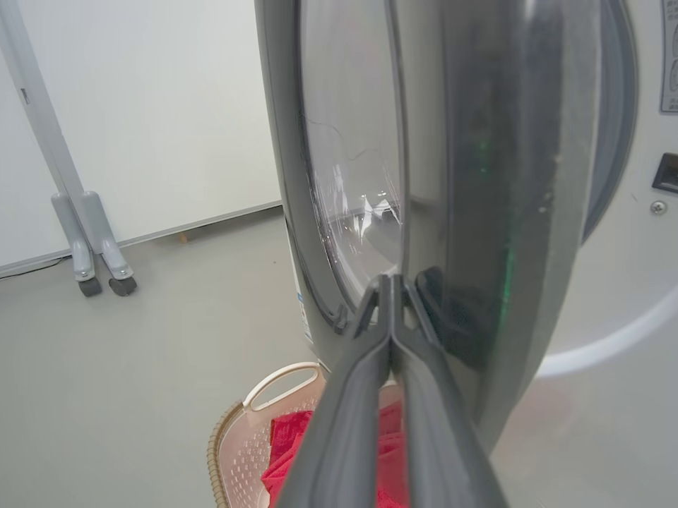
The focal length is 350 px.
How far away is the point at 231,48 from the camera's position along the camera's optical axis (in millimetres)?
1057

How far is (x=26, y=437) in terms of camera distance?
59.1 centimetres

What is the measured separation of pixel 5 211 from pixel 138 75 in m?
0.493

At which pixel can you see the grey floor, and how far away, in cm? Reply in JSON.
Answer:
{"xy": [96, 276], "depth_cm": 108.7}

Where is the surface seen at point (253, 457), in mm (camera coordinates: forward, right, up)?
(384, -96, -229)

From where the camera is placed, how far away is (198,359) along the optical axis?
2.417 feet

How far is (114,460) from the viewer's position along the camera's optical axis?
531 millimetres

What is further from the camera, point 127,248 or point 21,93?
point 127,248

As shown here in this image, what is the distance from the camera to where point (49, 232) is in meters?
1.026

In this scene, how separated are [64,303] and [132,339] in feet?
1.163

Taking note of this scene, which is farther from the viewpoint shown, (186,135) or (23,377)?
(186,135)

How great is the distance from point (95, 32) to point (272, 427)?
1.033 m

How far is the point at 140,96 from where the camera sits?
993 mm

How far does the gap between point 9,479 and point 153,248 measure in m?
0.885

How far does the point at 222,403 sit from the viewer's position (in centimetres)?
61.0

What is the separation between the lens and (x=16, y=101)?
3.021 ft

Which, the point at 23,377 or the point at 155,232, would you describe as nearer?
the point at 23,377

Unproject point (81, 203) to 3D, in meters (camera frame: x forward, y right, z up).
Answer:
(0.992, -0.676, 0.131)
